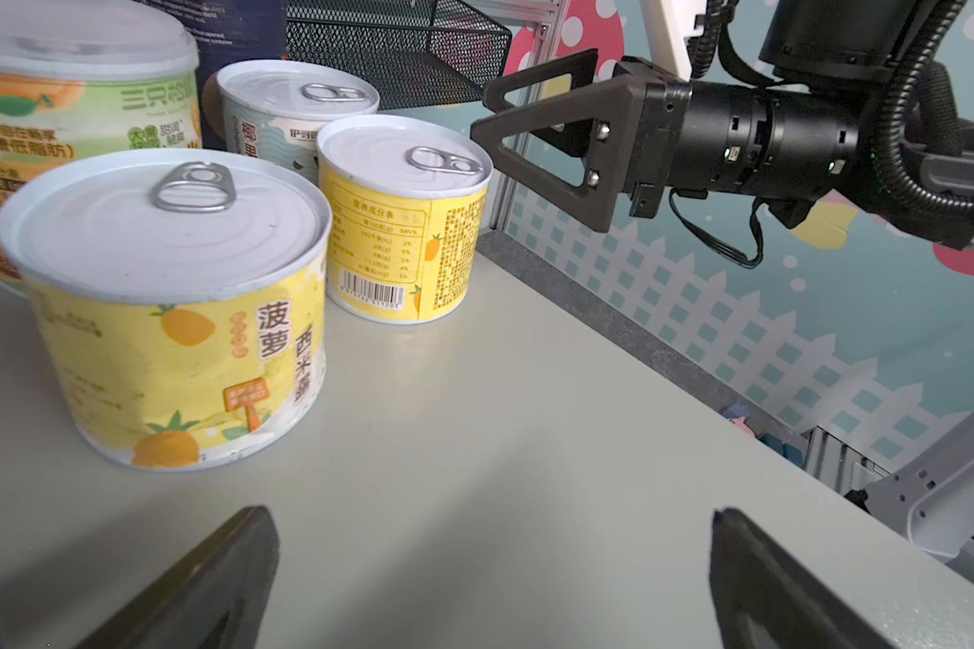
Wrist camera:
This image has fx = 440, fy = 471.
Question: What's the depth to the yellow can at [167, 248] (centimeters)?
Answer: Approx. 11.2 cm

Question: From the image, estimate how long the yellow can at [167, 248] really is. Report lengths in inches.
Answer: Approx. 3.6 in

